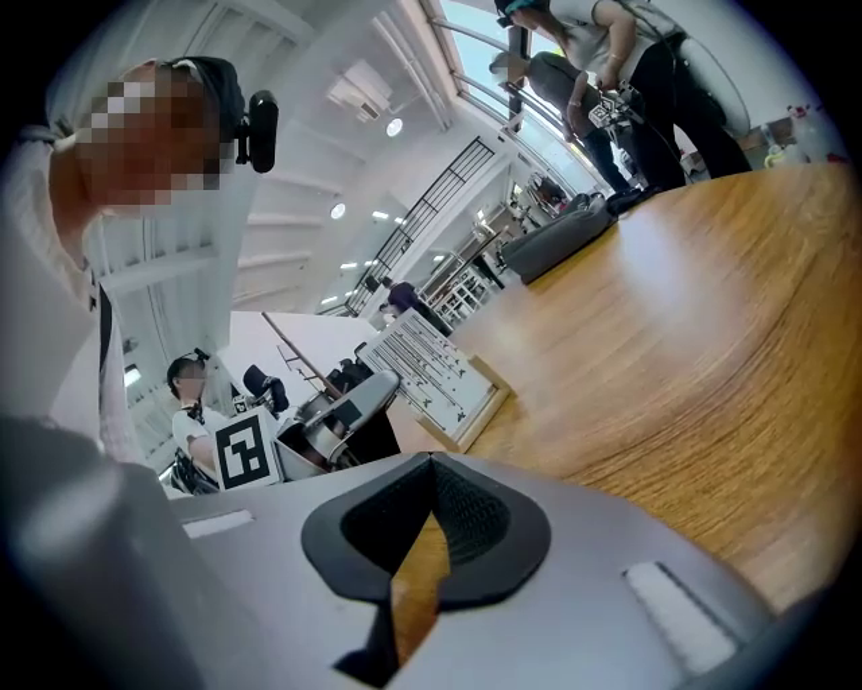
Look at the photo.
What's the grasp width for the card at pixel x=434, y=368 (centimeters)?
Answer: 8.1 centimeters
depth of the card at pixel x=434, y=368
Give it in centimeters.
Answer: 22.7 centimeters
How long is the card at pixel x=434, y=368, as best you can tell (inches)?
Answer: 5.7 inches
